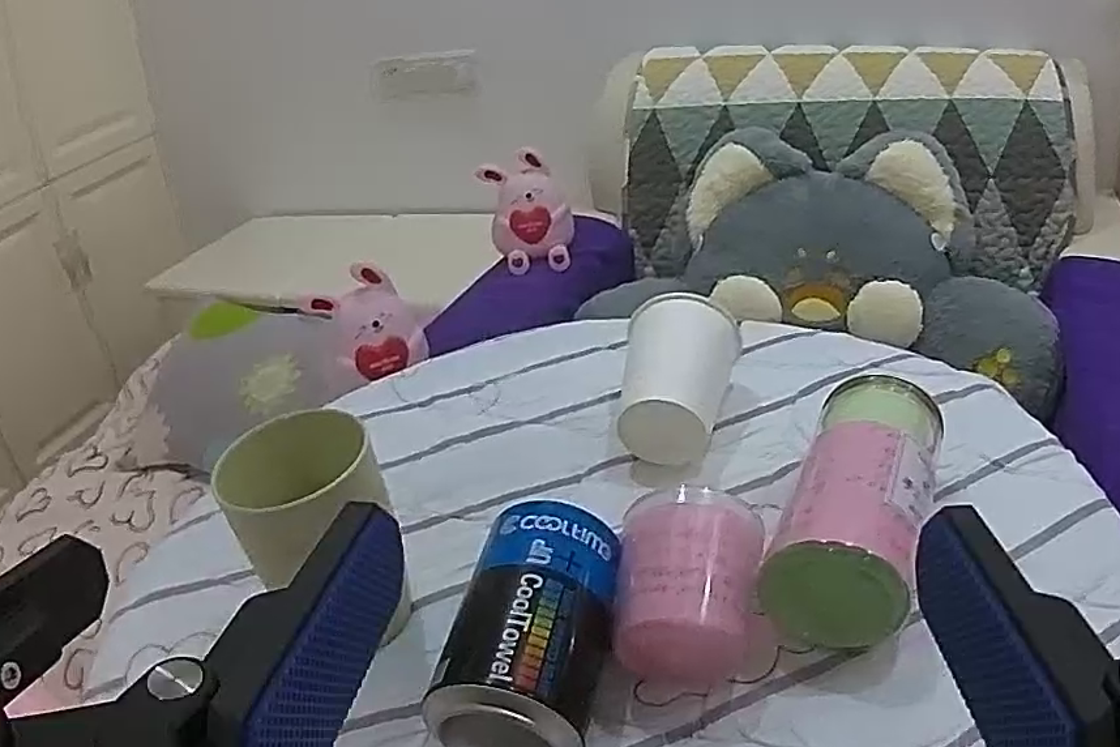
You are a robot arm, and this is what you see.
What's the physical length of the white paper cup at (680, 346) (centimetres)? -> 10.7 centimetres
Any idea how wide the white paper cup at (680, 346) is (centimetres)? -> 6.0 centimetres
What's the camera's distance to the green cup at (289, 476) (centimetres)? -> 36.4 centimetres
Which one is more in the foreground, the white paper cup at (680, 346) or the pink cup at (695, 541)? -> the pink cup
